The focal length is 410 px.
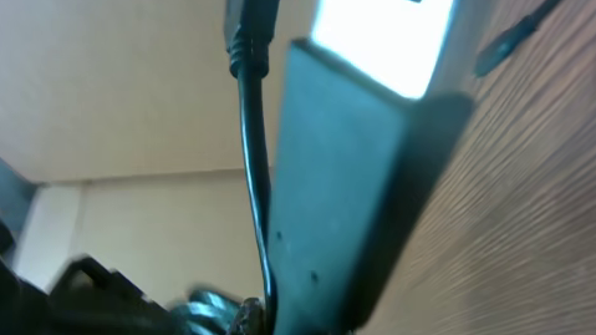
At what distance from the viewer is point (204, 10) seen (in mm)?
641

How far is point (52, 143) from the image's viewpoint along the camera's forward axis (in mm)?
893

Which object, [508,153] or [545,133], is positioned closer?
[545,133]

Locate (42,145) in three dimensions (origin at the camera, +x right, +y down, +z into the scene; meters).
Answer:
(-0.574, -0.051, 0.889)

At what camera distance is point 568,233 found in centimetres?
22.0

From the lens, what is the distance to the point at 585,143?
0.666ft

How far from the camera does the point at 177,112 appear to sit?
0.847m

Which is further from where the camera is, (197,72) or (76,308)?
(197,72)

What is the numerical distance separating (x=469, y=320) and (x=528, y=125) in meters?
0.180

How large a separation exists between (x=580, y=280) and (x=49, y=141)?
3.211 feet

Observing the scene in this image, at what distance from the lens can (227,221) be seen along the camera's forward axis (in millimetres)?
1041

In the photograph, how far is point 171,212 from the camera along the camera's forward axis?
105.4cm

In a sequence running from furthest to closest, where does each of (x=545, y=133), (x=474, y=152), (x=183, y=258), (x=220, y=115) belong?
(x=183, y=258) > (x=220, y=115) > (x=474, y=152) > (x=545, y=133)

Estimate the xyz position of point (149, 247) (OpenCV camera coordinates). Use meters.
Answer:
(-0.379, 0.204, 1.019)

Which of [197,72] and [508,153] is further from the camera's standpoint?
[197,72]

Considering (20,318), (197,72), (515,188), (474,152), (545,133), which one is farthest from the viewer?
(197,72)

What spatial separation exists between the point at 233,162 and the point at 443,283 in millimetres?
742

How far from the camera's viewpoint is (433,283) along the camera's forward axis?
40.4 centimetres

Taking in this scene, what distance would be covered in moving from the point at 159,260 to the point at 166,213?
0.407 feet

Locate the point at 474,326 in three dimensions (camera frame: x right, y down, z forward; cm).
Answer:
(14.5, 13.1, 33.2)

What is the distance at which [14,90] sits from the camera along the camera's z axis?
0.740 metres

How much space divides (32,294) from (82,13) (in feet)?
1.836

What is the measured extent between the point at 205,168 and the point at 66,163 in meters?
0.334
